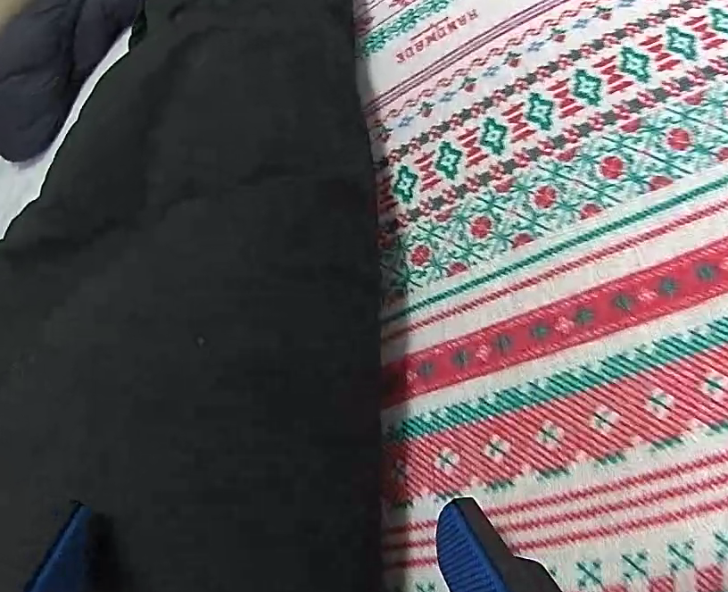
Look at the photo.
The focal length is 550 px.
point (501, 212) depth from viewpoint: 0.155 metres
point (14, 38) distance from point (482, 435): 0.766 metres
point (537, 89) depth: 0.164 metres
